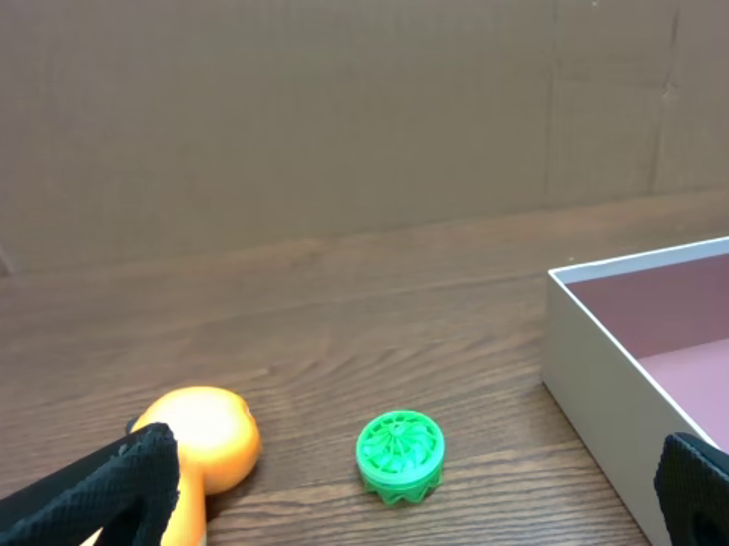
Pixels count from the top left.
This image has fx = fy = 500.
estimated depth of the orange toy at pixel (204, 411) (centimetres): 27.2
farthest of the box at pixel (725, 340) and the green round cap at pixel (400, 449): box
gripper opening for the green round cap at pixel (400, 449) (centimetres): 4.9
